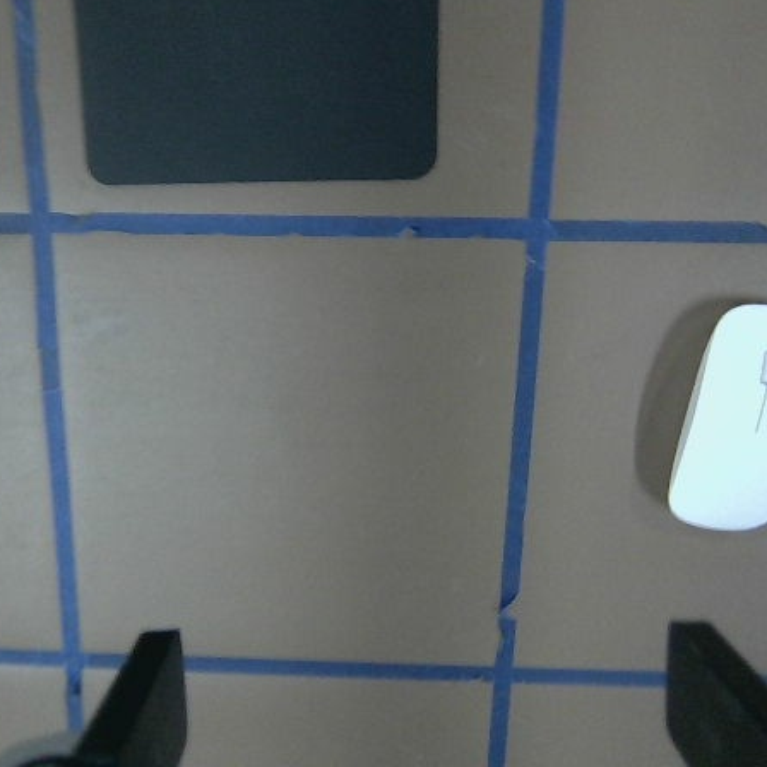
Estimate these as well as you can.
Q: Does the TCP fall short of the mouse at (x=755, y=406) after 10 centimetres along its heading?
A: yep
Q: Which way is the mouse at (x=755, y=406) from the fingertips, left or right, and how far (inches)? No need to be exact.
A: About 7 inches right.
